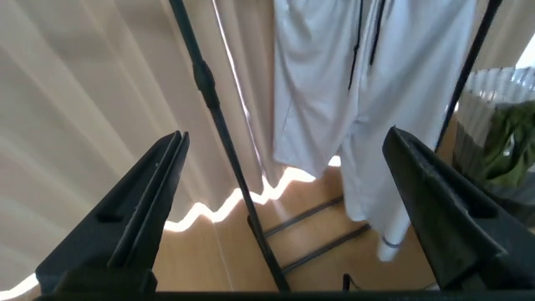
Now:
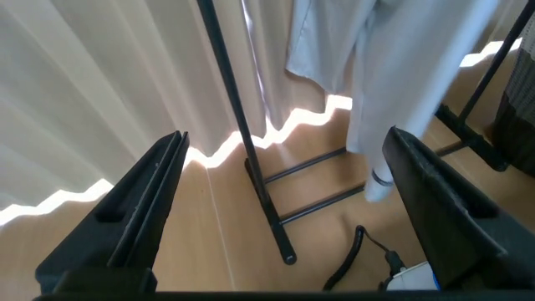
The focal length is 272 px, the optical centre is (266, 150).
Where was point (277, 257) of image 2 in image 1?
out of view
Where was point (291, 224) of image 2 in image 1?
[290, 273]
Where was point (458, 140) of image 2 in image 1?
hidden
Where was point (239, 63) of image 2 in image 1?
[241, 143]
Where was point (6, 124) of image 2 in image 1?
[54, 203]
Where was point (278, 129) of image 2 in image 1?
[274, 186]
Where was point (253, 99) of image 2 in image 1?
[253, 167]
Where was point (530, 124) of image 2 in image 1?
[476, 179]
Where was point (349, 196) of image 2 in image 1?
[337, 244]
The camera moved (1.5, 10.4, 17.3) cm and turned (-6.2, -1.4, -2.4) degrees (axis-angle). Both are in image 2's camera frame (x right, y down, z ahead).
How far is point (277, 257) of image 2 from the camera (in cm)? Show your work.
Same point in image 1: out of view, so can't triangulate
Estimated depth ≈ 74.8 cm
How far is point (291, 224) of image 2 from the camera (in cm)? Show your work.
Same point in image 1: (290, 273)
Lens distortion: small
Corrected for the turn = (290, 273) rotated by (6.2, 1.4, 2.4) degrees = (291, 240)
Shift in y = 240 - 224 = 16 px
Pixels from centre = 240 - 150 = 90 px
Depth = (focal length × move down - pixels from centre × move ahead) / shift = (272 × 10.4 - 90 × 17.3) / 16 = (2828.8 - 1557) / 16 = 1271.8 / 16 = 79.5 cm
